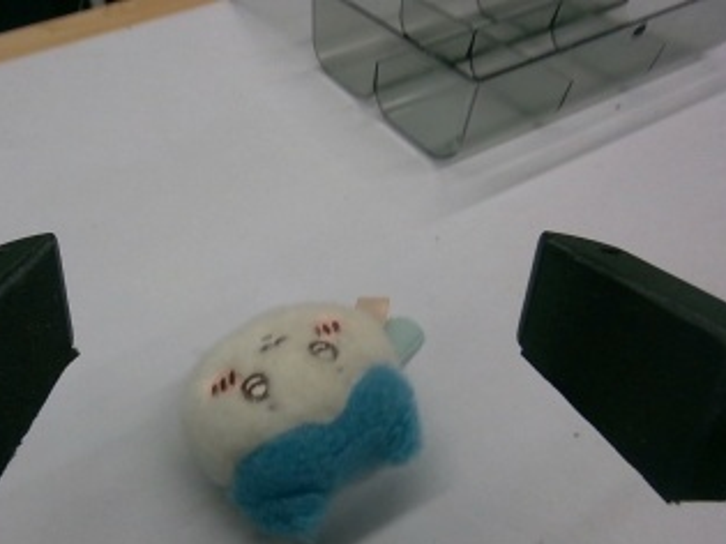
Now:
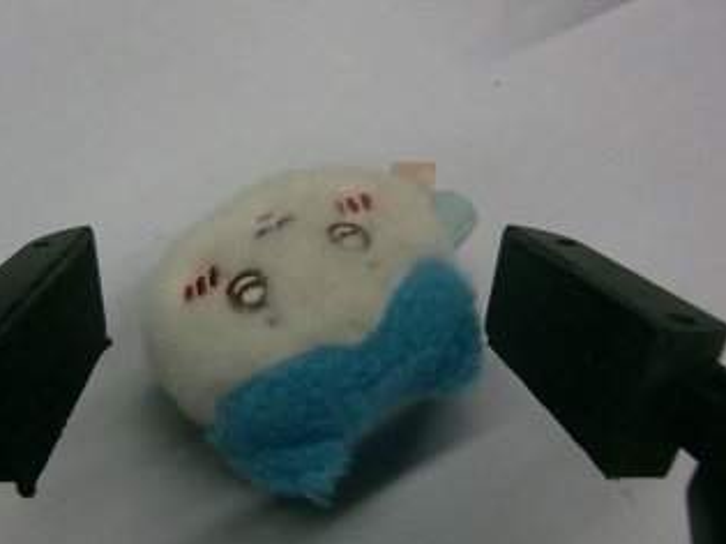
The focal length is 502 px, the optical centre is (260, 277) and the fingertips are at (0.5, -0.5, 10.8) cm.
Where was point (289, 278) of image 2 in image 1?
[283, 378]
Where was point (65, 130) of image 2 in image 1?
[116, 269]
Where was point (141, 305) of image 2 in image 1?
[180, 398]
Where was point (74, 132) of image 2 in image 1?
[123, 271]
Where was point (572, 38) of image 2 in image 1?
[492, 204]
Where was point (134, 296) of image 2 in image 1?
[175, 392]
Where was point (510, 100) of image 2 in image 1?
[447, 251]
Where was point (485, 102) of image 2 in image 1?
[428, 254]
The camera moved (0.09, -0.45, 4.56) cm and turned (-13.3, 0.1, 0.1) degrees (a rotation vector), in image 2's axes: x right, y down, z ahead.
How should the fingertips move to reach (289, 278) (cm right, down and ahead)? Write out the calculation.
Match in image 1: (283, 378)
Lens distortion: small
Without the rotation = (283, 378) rotated by (13.3, -0.1, -0.1) degrees = (282, 260)
Shift in y = 260 - 278 = -18 px
Pixels from centre = 260 - 277 = -17 px
Depth = (focal length * move down - pixels from centre * move ahead) / shift = (502 * (-0.45) - (-17) * 4.56) / (-18) = (-225.9 - (-77.52)) / (-18) = -148.38 / (-18) = 8.2 cm
Right of the camera = (x - centre x) * depth / focal length = (289 - 260) * 8.2 / 502 = 0.5 cm
Down from the camera = (y - centre y) * depth / focal length = (278 - 277) * 8.2 / 502 = 0.0 cm
From the fingertips = (right, down, depth) - fingertips = (0.5, 0.0, 8.2) - (0.5, -0.5, 10.8) = (0.0, 0.5, -2.6) cm
Between the fingers? maybe
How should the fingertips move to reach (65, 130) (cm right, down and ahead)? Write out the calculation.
Match in image 1: (116, 269)
Lens distortion: small
Without the rotation = (116, 269) rotated by (13.3, -0.1, -0.1) degrees = (110, 150)
Shift in x = 110 - 65 = 45 px
Pixels from centre = 110 - 260 = -150 px
Depth = (focal length * move right - pixels from centre * move ahead) / shift = (502 * 0.09 - (-150) * 4.56) / 45 = (45.18 - (-684)) / 45 = 729.18 / 45 = 16.2 cm
Right of the camera = (x - centre x) * depth / focal length = (65 - 260) * 16.2 / 502 = -6.3 cm
Down from the camera = (y - centre y) * depth / focal length = (130 - 277) * 16.2 / 502 = -4.7 cm
From the fingertips = (right, down, depth) - fingertips = (-6.3, -4.7, 16.2) - (0.5, -0.5, 10.8) = (-6.8, -4.2, 5.4) cm
Between the fingers? no
